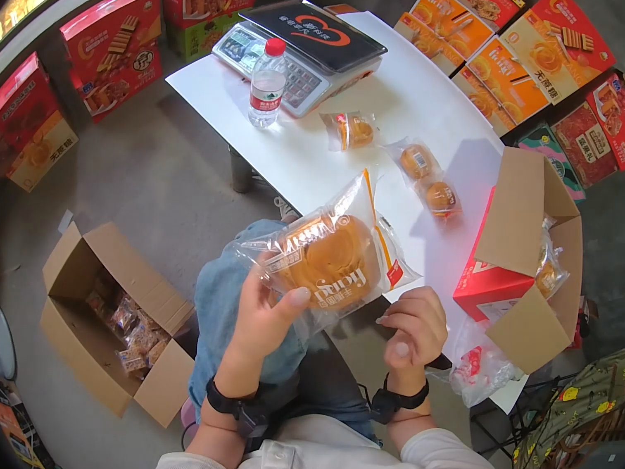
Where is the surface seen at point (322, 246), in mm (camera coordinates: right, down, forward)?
(7, 8, 178)

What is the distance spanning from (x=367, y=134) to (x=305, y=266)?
1.366 ft

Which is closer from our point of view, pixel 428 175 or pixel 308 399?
pixel 308 399

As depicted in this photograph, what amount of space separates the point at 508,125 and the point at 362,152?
3.287 feet

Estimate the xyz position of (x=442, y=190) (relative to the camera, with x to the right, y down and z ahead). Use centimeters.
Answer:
(28.9, -9.8, 50.8)

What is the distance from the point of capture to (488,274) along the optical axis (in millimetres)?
443

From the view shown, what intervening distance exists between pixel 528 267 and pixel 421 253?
0.789 ft

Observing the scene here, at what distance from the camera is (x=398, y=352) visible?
190 millimetres

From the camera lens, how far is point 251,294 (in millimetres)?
211

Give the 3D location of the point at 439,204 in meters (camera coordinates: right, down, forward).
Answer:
(0.288, -0.067, 0.525)

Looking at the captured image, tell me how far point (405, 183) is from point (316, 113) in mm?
261

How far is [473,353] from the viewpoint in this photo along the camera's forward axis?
400mm

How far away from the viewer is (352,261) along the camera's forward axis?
0.18m

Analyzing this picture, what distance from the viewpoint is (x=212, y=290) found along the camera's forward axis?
1.045ft

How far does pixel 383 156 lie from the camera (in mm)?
551

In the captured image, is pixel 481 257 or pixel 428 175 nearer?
pixel 481 257

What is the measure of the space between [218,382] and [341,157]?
1.530 ft

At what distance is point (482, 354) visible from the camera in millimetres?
396

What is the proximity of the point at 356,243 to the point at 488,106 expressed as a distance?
4.190 ft

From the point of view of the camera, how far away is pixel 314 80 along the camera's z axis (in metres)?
0.47
